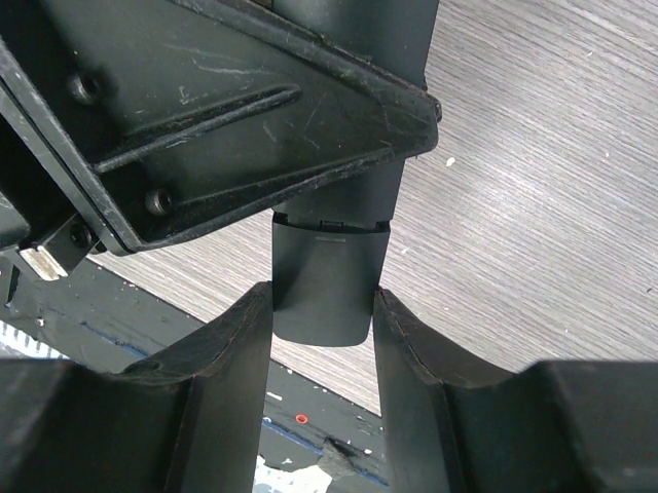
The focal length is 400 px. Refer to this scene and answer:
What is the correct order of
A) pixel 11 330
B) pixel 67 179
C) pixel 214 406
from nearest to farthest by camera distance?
pixel 214 406 < pixel 67 179 < pixel 11 330

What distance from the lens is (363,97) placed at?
9.1 centimetres

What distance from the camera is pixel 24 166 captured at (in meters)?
0.090

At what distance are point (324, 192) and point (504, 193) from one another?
0.499ft

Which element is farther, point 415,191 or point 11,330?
point 11,330

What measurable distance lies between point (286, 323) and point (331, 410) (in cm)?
19.5

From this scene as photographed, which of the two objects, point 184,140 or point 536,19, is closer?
point 184,140

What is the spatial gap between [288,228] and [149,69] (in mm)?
59

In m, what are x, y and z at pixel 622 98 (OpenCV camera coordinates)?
(0.149, -0.076, 0.204)

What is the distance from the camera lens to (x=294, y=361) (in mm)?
305

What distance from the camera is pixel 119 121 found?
0.096 meters

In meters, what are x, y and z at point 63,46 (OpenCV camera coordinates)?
(-0.057, -0.043, 0.085)

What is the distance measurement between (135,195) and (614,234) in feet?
0.814

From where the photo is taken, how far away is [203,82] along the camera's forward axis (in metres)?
0.090

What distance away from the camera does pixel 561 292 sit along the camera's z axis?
9.73 inches

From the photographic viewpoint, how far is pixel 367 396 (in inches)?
12.01

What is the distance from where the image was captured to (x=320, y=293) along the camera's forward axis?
0.140m

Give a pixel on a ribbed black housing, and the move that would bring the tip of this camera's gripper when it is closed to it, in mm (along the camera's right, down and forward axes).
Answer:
(206, 113), offset (-26, -49, -56)
